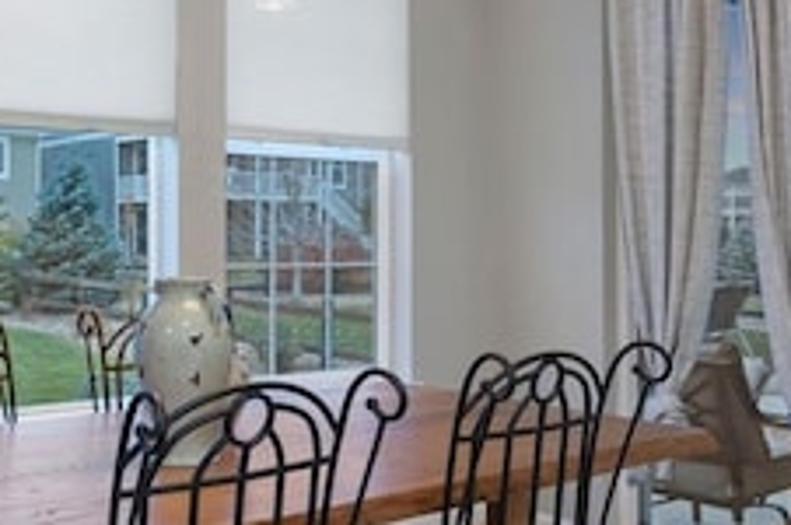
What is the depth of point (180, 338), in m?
2.146
